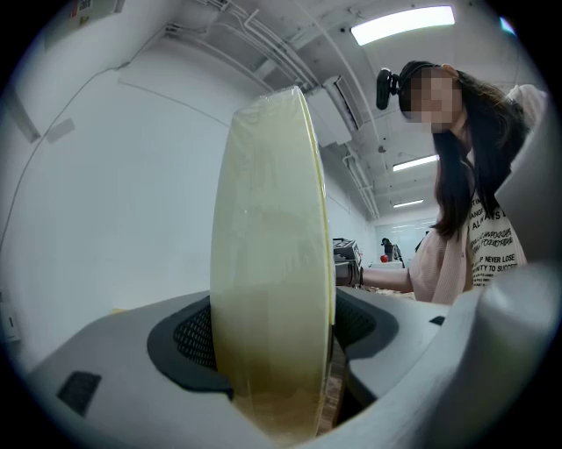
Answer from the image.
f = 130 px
Does the point at (x=217, y=128) sit beyond the 2000 mm mark from the camera? True or false?
False.
Does the point at (x=358, y=277) sit beyond the 130 mm mark from the camera? True or false?
True.
Does the point at (x=348, y=227) sit beyond the 4000 mm mark from the camera? True or false?
False.
Does the point at (x=376, y=167) sit beyond the 2000 mm mark from the camera? True or false?
True.
